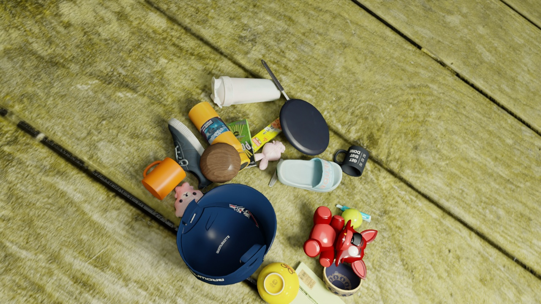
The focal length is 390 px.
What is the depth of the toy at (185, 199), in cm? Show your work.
Edges: (175, 215), (200, 191)
Actual size parallel to the image plane ≈ 9.9 cm
Size in pixels = √((200 − 175)² + (215 − 191)²) = 35 px
Depth = focal length × actual size ÷ size in pixels = 390 × 9.9 ÷ 35 = 110.3 cm
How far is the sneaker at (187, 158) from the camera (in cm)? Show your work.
Edges: (182, 123), (198, 188)
Actual size parallel to the image plane ≈ 19.5 cm
Size in pixels = √((198 − 182)² + (188 − 123)²) = 67 px
Depth = focal length × actual size ÷ size in pixels = 390 × 19.5 ÷ 67 = 113.5 cm
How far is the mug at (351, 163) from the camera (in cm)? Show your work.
Edges: (335, 153), (365, 165)
Actual size parallel to the image plane ≈ 10.8 cm
Size in pixels = √((365 − 335)² + (165 − 153)²) = 32 px
Depth = focal length × actual size ÷ size in pixels = 390 × 10.8 ÷ 32 = 131.6 cm
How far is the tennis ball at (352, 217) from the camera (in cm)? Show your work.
Edges: (341, 216), (362, 216)
Actual size parallel to the image plane ≈ 6.4 cm
Size in pixels = 362 − 341 = 21 px
Depth = focal length × actual size ÷ size in pixels = 390 × 6.4 ÷ 21 = 118.9 cm
